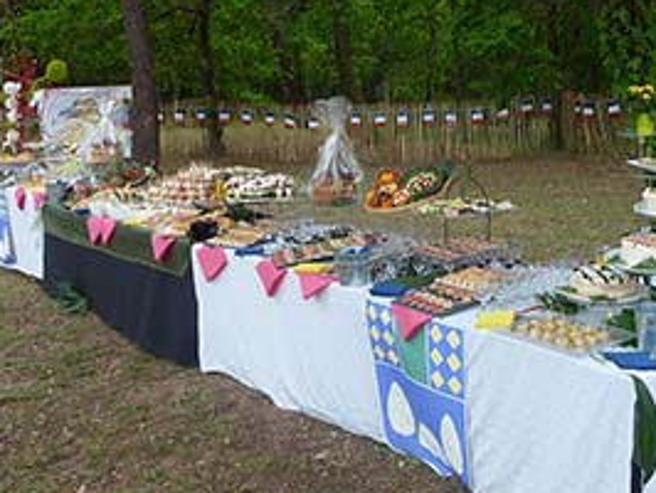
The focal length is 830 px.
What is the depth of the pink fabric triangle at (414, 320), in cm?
301.6
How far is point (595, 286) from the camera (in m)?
2.842
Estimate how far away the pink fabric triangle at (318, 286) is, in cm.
352.6
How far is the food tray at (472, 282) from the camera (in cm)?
322.5
